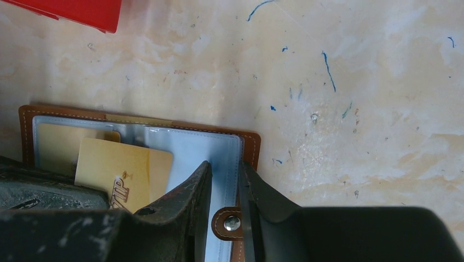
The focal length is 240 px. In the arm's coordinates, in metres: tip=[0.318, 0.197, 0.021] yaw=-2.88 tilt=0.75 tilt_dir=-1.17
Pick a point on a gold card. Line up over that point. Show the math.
Gold card: at (123, 169)
Where the gripper would land: (226, 164)
Error right in the picture ~ -0.063 m
Error up in the picture ~ -0.003 m
Picture right, in the arm's axes = (cos(yaw), sin(yaw)) = (cos(-2.88), sin(-2.88)) = (-0.966, -0.259)
Picture up, in the arm's axes = (-sin(yaw), cos(yaw)) = (0.259, -0.966)
Move = error right * picture right + error up * picture up = -0.063 * (-0.966, -0.259) + (-0.003) * (0.259, -0.966) = (0.060, 0.019) m
Target = tip + move = (0.318, 0.197) + (0.060, 0.019) = (0.378, 0.216) m
Distance to move = sqrt(0.060**2 + 0.019**2) = 0.063 m
Already lined up (within 0.02 m)? 0.063 >= 0.02, so no
